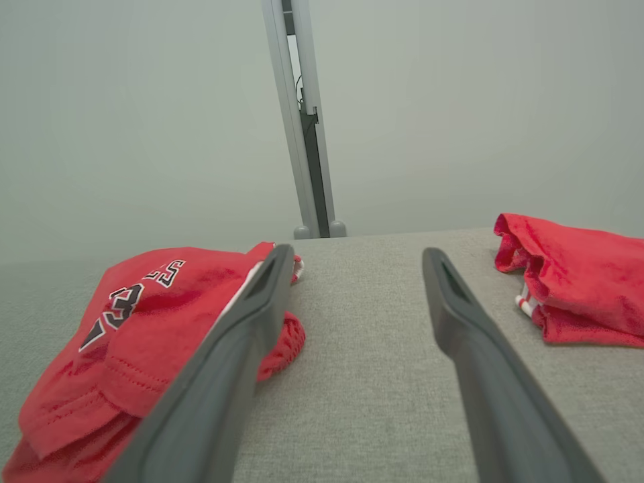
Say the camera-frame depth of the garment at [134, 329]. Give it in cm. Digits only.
17.9
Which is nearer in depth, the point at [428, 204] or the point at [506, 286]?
point at [506, 286]
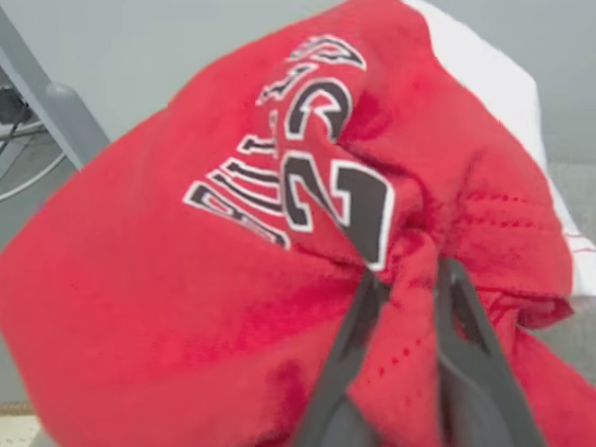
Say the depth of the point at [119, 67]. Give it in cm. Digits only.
66.6
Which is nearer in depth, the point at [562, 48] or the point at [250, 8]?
point at [562, 48]
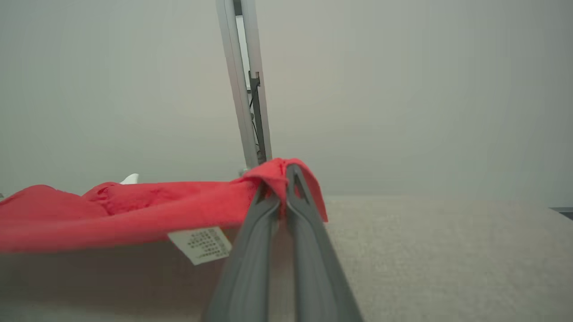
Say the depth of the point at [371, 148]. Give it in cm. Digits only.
58.0
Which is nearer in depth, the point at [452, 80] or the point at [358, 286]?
point at [358, 286]
